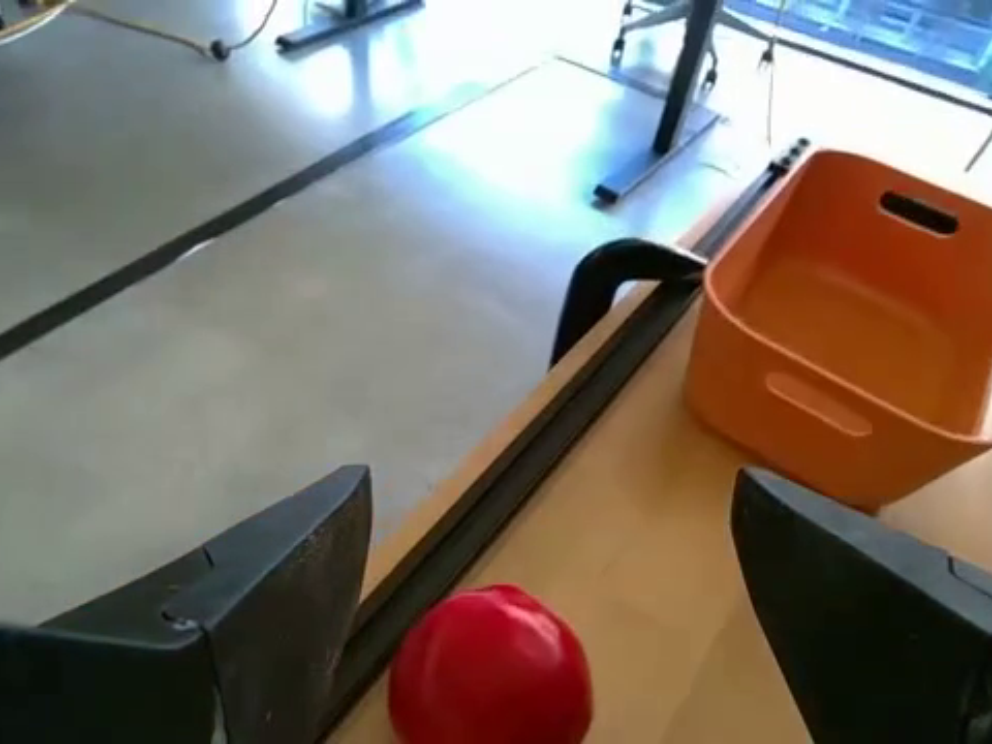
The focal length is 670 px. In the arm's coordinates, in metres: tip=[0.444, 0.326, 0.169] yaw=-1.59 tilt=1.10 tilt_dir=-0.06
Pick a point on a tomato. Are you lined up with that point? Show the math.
Tomato: pixel (488, 668)
Going straight down, the gripper lands at: (499, 728)
Gap right in the picture ≈ -0.003 m
Gap up in the picture ≈ 0.016 m
Picture right, in the arm's axes = (cos(yaw), sin(yaw)) = (cos(-1.59), sin(-1.59)) = (-0.019, -1.000)
Picture up, in the arm's axes = (-sin(yaw), cos(yaw)) = (1.000, -0.019)
Move = gap right * picture right + gap up * picture up = -0.003 * (-0.019, -1.000) + 0.016 * (1.000, -0.019) = (0.016, 0.003) m
Target = tip + move = (0.444, 0.326) + (0.016, 0.003) = (0.460, 0.329) m
Distance to move = sqrt(0.016^2 + 0.003^2) = 0.016 m
Lined up (within 0.02 m)? 0.016 < 0.02, so yes
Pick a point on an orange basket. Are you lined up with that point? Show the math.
Orange basket: pixel (871, 280)
Going straight down, the gripper lands at: (499, 728)
Gap right in the picture ≈ 0.243 m
Gap up in the picture ≈ 0.278 m
Picture right, in the arm's axes = (cos(yaw), sin(yaw)) = (cos(-1.59), sin(-1.59)) = (-0.019, -1.000)
Picture up, in the arm's axes = (-sin(yaw), cos(yaw)) = (1.000, -0.019)
Move = gap right * picture right + gap up * picture up = 0.243 * (-0.019, -1.000) + 0.278 * (1.000, -0.019) = (0.273, -0.248) m
Target = tip + move = (0.444, 0.326) + (0.273, -0.248) = (0.717, 0.078) m
Distance to move = sqrt(0.273^2 + (-0.248)^2) = 0.369 m
Lined up (within 0.02 m)? 0.369 >= 0.02, so no
